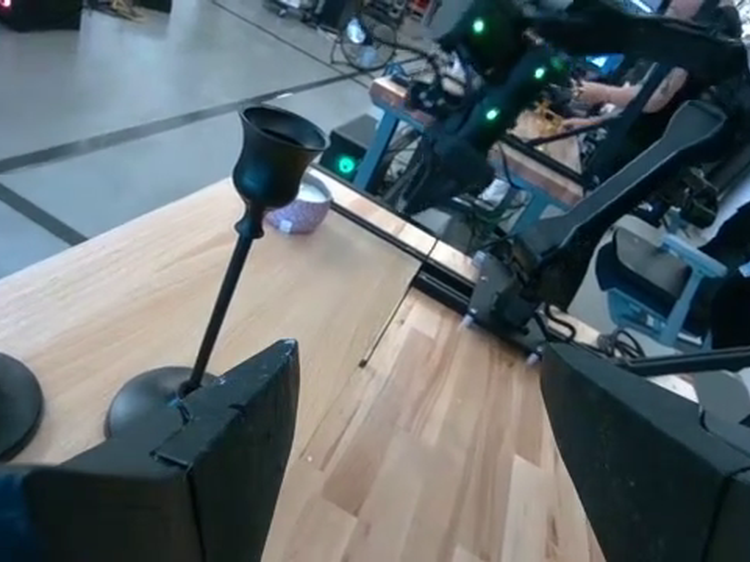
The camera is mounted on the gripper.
> If the gripper moved sideways into the pale round cup, which side of the gripper, right or left, would trail behind the contact, as the camera sees it?
right
> Would a small move of the gripper to the camera's left take it farther from the pale round cup?
no
